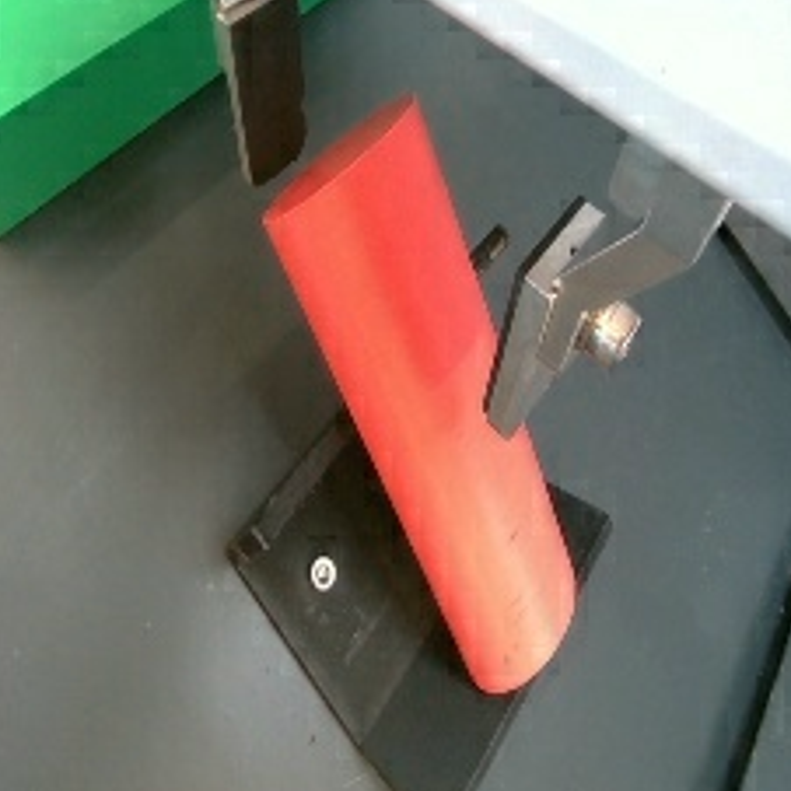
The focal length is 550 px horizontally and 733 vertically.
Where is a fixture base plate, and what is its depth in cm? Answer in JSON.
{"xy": [355, 586], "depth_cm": 22.1}
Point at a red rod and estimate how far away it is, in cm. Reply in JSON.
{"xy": [414, 369], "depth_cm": 15.4}
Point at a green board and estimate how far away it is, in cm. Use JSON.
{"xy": [50, 78], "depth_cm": 18.3}
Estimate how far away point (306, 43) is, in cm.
28.2
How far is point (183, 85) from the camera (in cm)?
24.2
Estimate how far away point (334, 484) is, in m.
0.228
